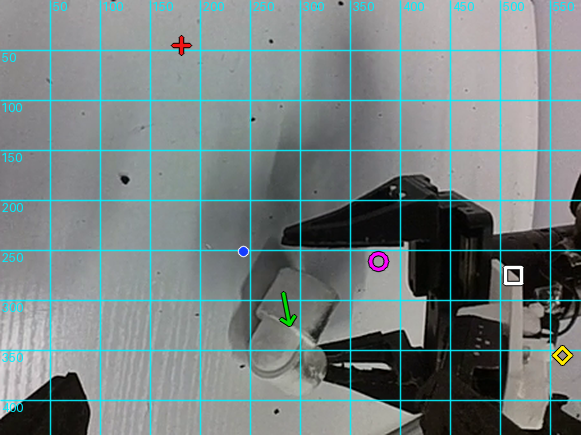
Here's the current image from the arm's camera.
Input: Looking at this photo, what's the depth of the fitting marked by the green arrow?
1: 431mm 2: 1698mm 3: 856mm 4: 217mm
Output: 4
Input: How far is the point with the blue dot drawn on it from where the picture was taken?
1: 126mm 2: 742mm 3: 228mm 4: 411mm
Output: 3
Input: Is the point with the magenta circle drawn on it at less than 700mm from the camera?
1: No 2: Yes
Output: 2
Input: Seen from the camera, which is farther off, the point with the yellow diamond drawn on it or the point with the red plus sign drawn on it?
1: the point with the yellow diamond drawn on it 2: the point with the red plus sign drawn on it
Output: 1
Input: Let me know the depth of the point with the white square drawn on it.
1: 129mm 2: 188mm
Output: 2
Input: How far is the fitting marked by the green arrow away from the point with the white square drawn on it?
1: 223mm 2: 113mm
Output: 2
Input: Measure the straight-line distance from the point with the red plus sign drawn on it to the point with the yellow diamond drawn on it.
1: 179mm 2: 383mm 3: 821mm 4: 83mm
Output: 3
